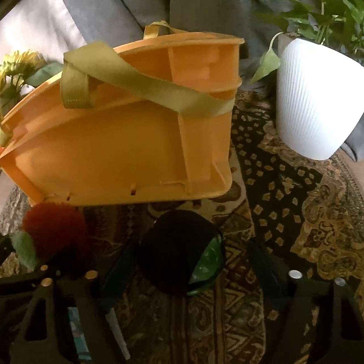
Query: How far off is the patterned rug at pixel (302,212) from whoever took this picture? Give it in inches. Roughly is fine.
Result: 6 inches
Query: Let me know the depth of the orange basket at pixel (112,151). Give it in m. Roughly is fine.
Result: 0.13 meters
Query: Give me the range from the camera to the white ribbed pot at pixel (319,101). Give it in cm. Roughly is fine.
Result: 13 centimeters
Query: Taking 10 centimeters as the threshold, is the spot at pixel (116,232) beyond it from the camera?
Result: yes
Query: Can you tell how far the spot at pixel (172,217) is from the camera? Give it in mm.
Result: 107 millimeters
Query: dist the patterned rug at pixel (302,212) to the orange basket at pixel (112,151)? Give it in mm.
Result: 194 millimeters
